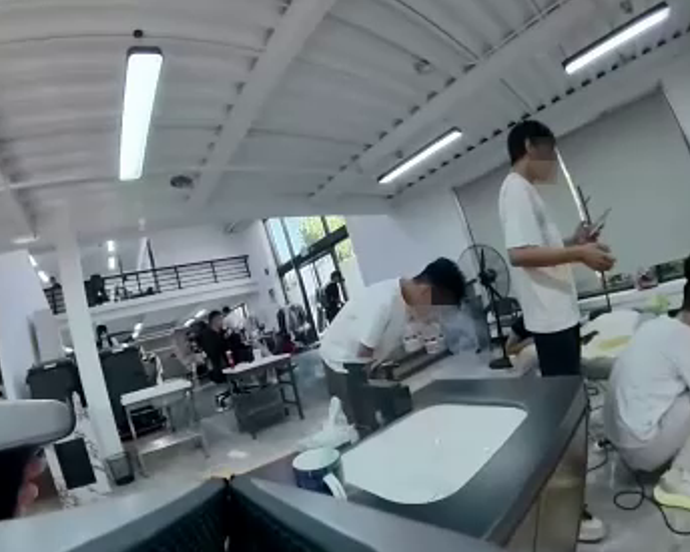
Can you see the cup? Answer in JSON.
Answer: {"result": true}
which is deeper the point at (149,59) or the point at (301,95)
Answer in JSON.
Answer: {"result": "point at (301,95)"}
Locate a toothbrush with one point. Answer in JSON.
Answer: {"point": null}
